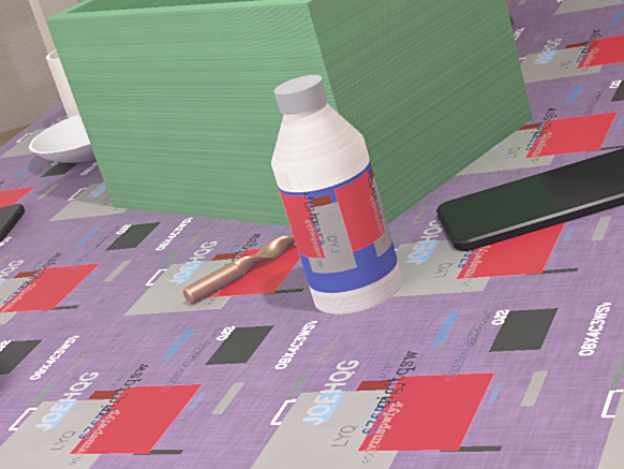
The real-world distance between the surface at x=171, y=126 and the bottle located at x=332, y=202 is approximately 10.5 inches.
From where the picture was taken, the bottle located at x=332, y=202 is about 31.9 inches away.
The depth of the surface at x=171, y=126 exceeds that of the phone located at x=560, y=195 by 5.8 inches.
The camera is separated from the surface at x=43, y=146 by 52.2 inches.
